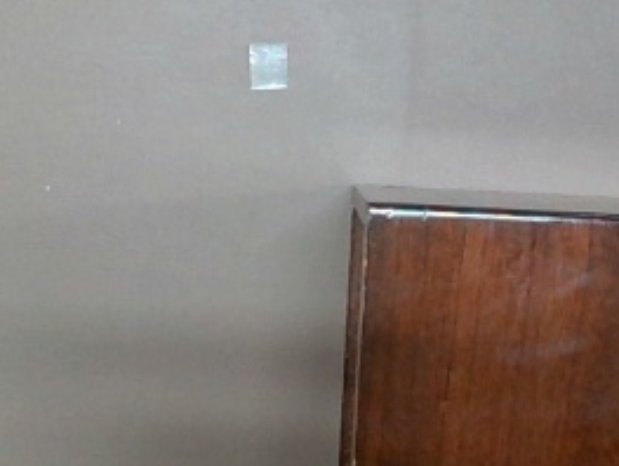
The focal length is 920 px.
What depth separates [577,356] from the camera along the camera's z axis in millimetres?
397

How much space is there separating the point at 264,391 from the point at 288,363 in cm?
2.5

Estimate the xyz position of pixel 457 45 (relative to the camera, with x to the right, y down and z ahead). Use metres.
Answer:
(0.097, -0.123, 0.594)

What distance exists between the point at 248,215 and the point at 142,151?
8.2cm

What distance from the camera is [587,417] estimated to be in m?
0.400

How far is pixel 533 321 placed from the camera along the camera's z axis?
0.396 metres

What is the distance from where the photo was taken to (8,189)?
603 millimetres

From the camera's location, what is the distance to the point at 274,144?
1.969 feet

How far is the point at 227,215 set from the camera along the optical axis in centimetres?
60.4

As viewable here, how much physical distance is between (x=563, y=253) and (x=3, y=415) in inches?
15.84

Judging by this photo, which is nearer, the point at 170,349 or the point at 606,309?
the point at 606,309

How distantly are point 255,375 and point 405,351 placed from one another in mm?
233

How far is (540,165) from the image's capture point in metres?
0.602

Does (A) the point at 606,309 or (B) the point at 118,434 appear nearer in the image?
(A) the point at 606,309

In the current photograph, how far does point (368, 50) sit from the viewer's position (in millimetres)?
594

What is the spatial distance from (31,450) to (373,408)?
1.031 feet

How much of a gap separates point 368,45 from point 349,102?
0.039 meters

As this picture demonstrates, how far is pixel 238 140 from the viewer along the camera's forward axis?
23.61 inches

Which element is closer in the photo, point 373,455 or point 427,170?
point 373,455

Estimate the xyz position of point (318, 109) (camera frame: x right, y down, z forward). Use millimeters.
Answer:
(6, -82, 598)

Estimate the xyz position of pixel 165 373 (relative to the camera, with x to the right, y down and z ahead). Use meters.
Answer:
(-0.096, 0.093, 0.613)
